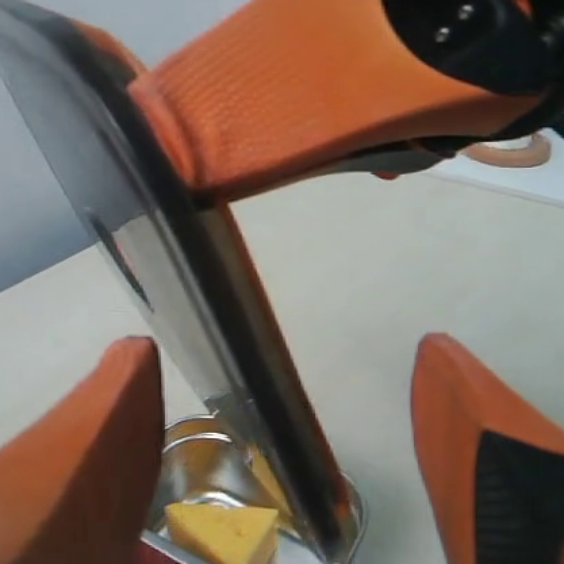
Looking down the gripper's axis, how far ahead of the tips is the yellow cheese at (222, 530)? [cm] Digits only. 21.5
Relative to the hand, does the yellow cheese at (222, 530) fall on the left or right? left
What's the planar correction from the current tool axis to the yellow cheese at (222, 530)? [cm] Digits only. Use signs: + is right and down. [-3.8, 25.6]
